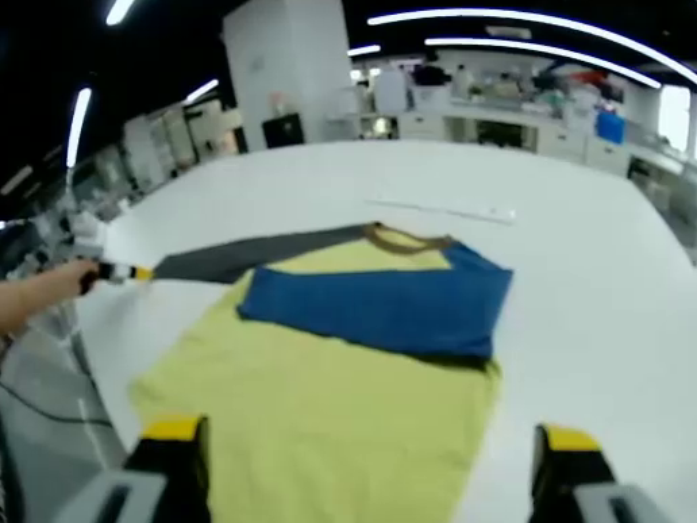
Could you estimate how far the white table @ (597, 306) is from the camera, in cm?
I'd say 24.0 centimeters.

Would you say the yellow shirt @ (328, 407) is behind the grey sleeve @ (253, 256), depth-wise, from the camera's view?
No.

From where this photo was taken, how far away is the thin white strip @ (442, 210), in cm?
48.8 centimeters.

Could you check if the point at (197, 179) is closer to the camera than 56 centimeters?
No.

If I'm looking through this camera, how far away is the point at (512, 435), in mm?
I'd say 160 millimeters.

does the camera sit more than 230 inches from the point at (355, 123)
No.

